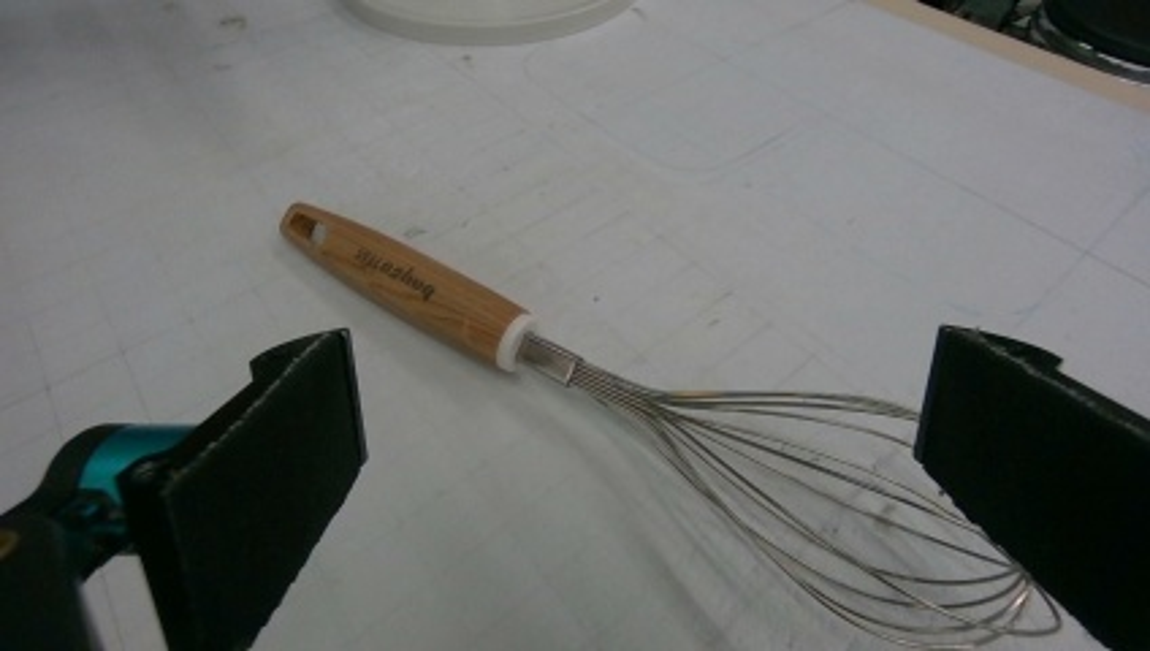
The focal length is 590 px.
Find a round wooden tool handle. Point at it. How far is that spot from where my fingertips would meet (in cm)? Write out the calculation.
Where the fingertips would meet: pixel (621, 359), depth ~ 11.2 cm
Round wooden tool handle: pixel (454, 307), depth ~ 19.5 cm
Ahead = object depth - fingertip depth = 19.5 - 11.2 = 8.3 cm
Right of the fingertips ~ -4.8 cm
Down from the fingertips ~ -1.2 cm
Distance = sqrt(ahead**2 + right**2 + down**2) = sqrt(8.3**2 + (-4.8)**2 + (-1.2)**2) = 9.7 cm
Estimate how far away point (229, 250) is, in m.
0.241
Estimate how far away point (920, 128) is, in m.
0.296
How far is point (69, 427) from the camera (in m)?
0.191
